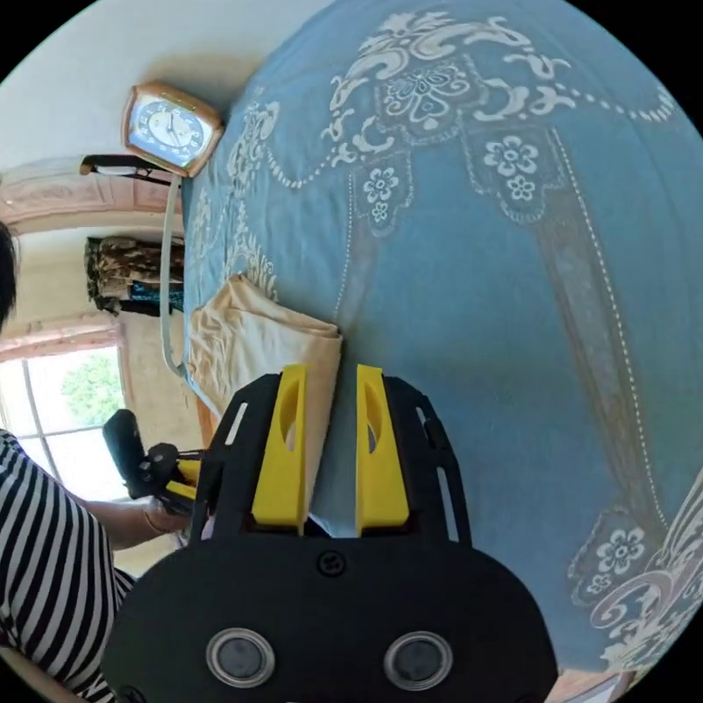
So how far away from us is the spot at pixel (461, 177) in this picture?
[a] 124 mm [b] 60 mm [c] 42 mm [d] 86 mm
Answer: a
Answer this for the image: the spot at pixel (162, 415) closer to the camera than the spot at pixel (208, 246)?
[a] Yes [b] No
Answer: b
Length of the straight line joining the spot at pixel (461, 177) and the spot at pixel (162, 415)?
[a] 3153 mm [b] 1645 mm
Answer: a
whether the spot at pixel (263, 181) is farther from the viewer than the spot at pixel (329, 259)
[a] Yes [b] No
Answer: a
